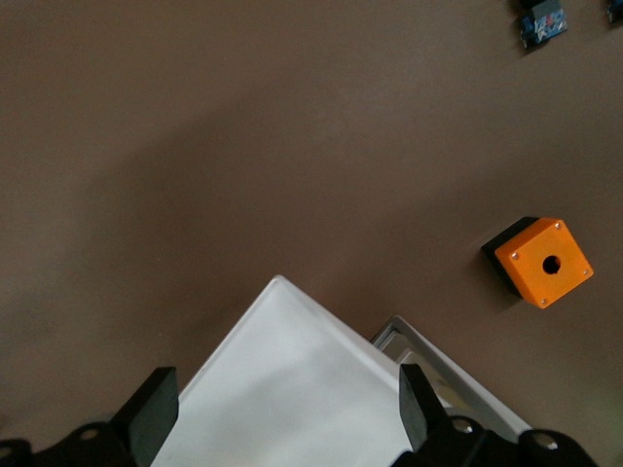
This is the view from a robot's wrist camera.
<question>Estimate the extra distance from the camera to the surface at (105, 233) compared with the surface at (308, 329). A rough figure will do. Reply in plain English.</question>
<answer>20 cm farther.</answer>
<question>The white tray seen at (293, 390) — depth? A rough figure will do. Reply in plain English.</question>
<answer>That's 25 cm.</answer>
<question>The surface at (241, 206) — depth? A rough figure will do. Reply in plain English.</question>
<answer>46 cm or so.</answer>
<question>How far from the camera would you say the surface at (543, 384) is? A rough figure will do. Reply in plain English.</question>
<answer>Roughly 50 cm.</answer>
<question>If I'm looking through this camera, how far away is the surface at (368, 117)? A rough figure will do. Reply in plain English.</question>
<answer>That's 45 cm.</answer>
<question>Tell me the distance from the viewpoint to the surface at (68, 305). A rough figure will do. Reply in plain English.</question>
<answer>About 46 cm from the camera.</answer>
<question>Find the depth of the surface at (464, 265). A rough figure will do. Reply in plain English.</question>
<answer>About 48 cm.</answer>
